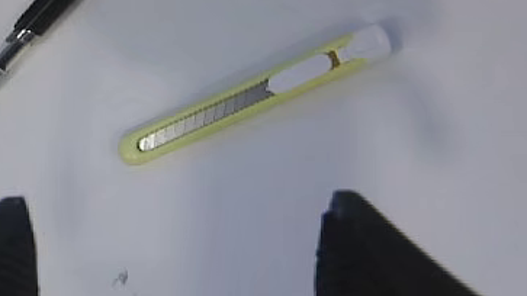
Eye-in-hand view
How far sideways must you move the gripper to be aligned with the yellow knife at (260,93)? A rough figure will do. Don't use digits. -> Right: forty-one millimetres.
Would the pen at (2,57) remain out ahead of the end effector after it moves 93 millimetres forward? Yes or no? -> Yes.
Need the left-right offset of the pen at (2,57) wrt the fingertips. A rough figure will do. Don't use digits. -> Left: seventy-six millimetres.
Along the direction of approach, how far does the yellow knife at (260,93) lie ahead of the tips? A rough figure will do. Don't use digits. -> One hundred seventy-two millimetres.
